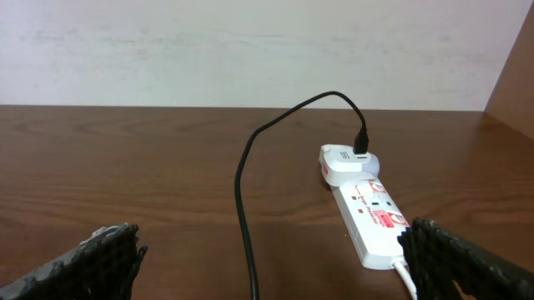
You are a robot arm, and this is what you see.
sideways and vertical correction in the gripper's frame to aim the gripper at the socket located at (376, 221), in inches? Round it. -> It's 5 in to the right and 5 in down.
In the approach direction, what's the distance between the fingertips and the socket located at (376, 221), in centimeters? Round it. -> That'd be 17 cm.
